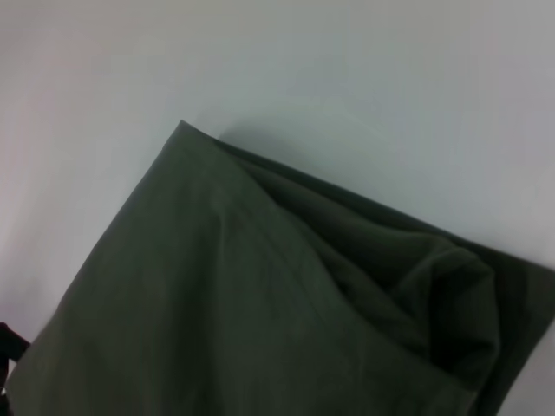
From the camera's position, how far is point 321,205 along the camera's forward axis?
292 millimetres

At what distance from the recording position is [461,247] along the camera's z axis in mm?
250

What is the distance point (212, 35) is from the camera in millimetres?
412

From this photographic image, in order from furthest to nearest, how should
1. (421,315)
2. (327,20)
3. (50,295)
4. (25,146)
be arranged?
1. (25,146)
2. (50,295)
3. (327,20)
4. (421,315)

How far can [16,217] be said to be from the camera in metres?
0.479

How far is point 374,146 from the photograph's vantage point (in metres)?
0.297

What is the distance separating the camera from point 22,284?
0.438 m

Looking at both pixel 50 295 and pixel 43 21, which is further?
pixel 43 21

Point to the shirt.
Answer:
(261, 313)

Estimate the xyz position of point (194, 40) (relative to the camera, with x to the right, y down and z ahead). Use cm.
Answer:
(-7.0, -13.6, 42.3)

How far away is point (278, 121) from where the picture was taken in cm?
34.3

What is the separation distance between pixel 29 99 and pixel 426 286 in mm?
464

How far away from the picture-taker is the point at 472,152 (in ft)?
0.873

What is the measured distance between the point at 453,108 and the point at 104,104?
310mm

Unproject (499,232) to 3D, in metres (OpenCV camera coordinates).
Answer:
(0.101, 0.011, 0.245)

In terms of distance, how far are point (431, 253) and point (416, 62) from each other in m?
0.117

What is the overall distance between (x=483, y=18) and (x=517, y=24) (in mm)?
19

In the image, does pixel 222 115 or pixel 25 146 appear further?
pixel 25 146
